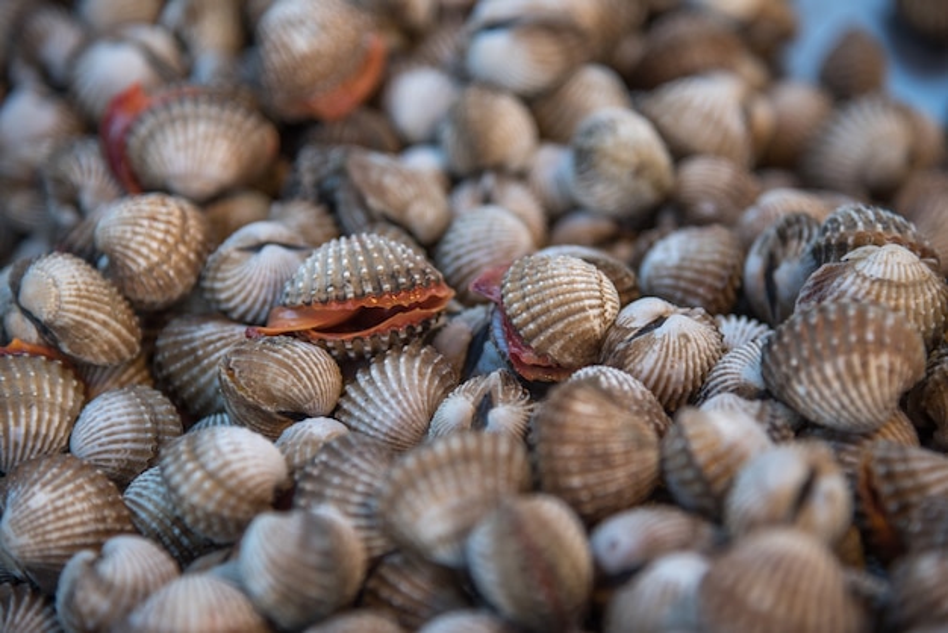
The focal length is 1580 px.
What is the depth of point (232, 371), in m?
0.322
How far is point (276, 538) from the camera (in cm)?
27.5
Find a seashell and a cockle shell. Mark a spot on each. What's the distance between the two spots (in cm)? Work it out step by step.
Seashell: at (359, 296), depth ≈ 32.8 cm
Cockle shell: at (844, 364), depth ≈ 29.2 cm
Gap in the image plane ≈ 9.3 cm
Depth gap = 32.8 − 29.2 = 3.6 cm
Total distance = √(gap in the image plane² + depth gap²) = √(9.3² + 3.6²) = 10.0 cm
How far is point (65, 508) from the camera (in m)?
0.303
